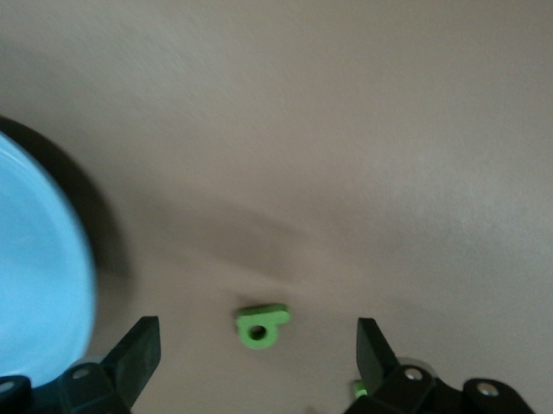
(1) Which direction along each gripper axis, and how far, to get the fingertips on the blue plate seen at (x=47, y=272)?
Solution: left: 0.128 metres / up: 0.023 metres / forward: 0.035 metres
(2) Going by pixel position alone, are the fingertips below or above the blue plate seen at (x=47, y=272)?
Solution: below
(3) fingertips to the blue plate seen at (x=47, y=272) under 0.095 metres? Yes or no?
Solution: no
